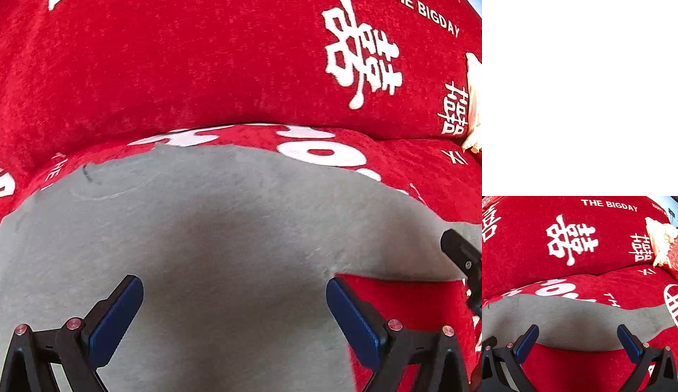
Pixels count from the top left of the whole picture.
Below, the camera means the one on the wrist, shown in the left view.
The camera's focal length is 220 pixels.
**For the log: distance between the spot at pixel <110, 218> and the spot at pixel <79, 253> (metres)?**
~0.052 metres

**Is the spot at pixel <103, 184> less than 0.1 metres away from where the picture was taken? Yes or no?**
No

**Which is the closer of the two, the spot at pixel <190, 267> or the spot at pixel <110, 218>?**
The spot at pixel <190, 267>

**how far away is the spot at pixel <258, 268> from the camera in this shot
I need it in metres.**
~0.174 metres

**At what distance from the camera does the spot at pixel <79, 253> appear (metres)?**
~0.178 metres

